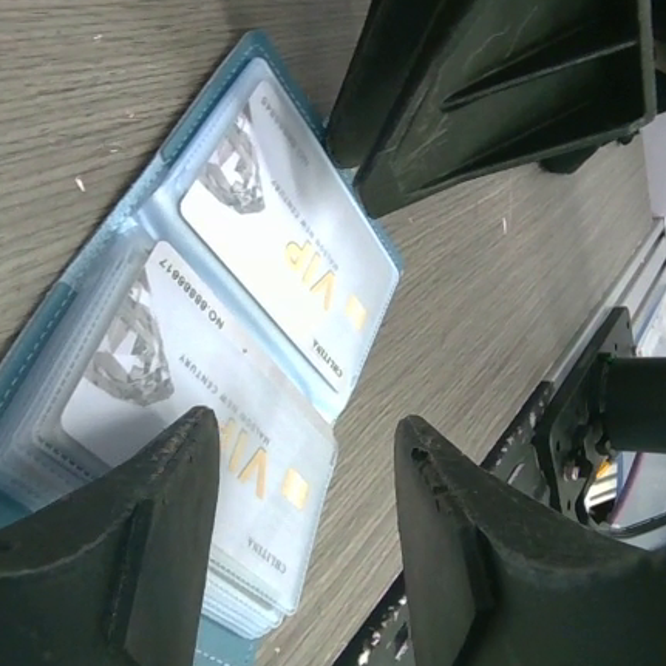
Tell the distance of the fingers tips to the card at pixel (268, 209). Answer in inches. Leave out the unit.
2.8
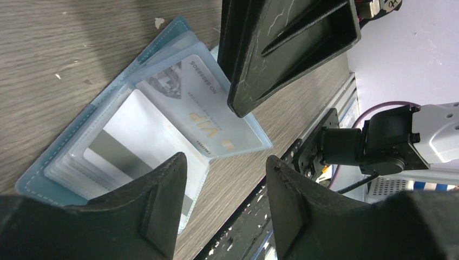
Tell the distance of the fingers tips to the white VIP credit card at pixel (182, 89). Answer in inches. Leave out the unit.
2.0
